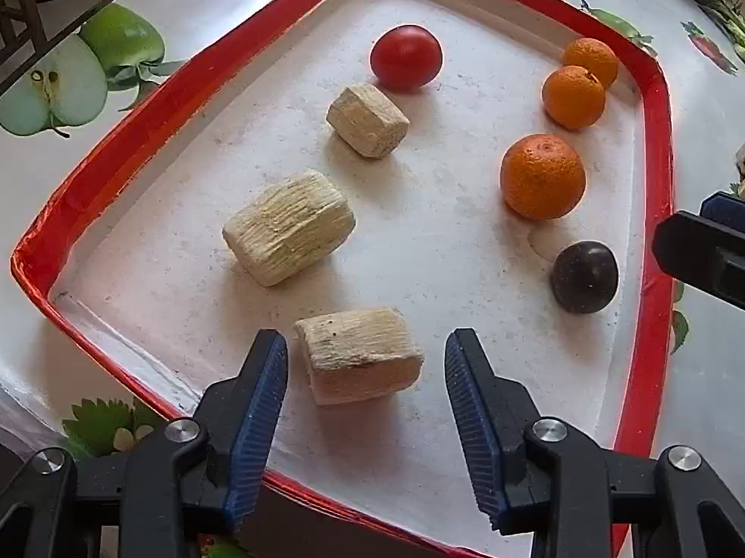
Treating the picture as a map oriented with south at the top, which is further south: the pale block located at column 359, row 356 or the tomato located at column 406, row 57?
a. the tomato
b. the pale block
a
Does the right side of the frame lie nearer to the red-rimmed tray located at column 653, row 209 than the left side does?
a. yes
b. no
a
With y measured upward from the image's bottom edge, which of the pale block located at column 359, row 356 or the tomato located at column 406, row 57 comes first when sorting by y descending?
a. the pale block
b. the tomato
b
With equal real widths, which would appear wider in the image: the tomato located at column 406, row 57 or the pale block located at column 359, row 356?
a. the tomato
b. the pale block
b
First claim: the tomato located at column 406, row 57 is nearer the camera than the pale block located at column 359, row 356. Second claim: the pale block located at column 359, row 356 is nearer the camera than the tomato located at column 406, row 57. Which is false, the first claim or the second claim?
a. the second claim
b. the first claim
b
